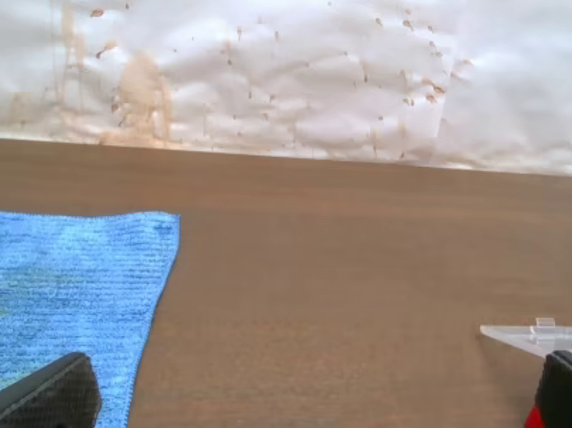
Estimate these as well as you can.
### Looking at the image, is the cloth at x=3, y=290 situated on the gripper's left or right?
left

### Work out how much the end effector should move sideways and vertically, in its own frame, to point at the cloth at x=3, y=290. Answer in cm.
24 to the left, 13 down

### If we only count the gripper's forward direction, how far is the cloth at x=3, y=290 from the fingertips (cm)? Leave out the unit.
19

